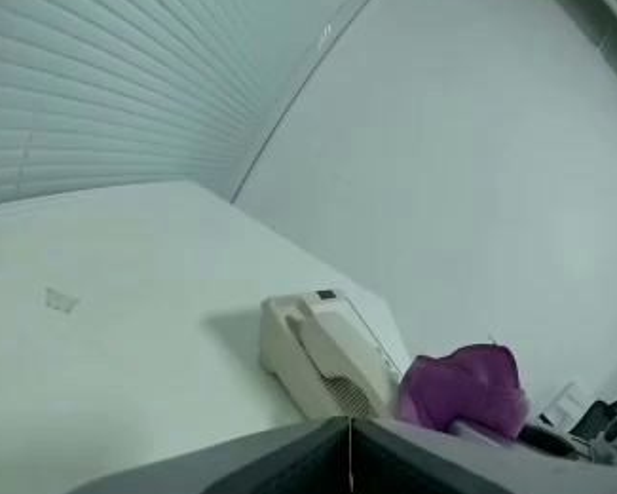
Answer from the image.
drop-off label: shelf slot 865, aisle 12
> Need depth of the telephone near (x=325, y=352) from the camera. Measure in meters.
Roughly 0.233 metres
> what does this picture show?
a white desk with a pale corded-style phone and a bunched-up purple cloth on it, next to a plain wall and window blinds, with the gripper at the bottom.
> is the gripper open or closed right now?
the gripper looks closed, with its two fingers meeting in the middle.
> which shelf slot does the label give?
shelf slot 865
